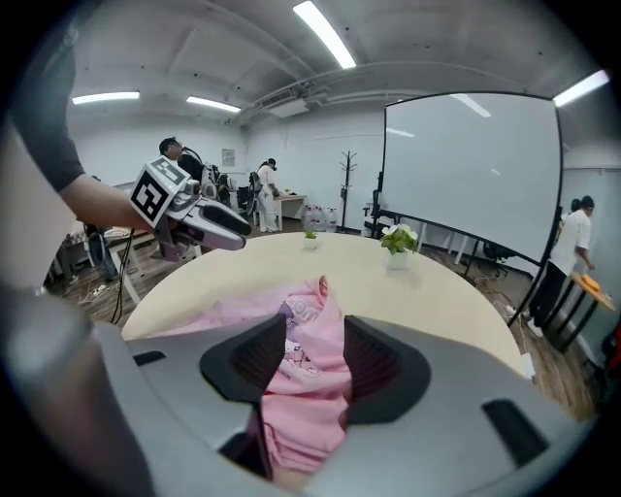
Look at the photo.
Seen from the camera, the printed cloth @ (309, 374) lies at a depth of 0.16 m.
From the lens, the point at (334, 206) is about 3.30 m away.
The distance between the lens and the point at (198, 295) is 0.30 m.
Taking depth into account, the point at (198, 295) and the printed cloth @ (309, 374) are 0.32 m apart.
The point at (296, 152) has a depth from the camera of 3.39 m.
